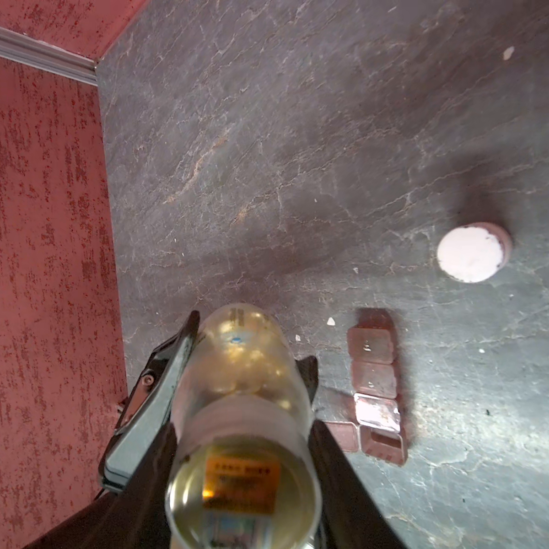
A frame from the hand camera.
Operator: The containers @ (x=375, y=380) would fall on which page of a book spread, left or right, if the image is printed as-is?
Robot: Right
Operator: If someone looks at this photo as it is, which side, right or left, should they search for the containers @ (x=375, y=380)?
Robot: Right
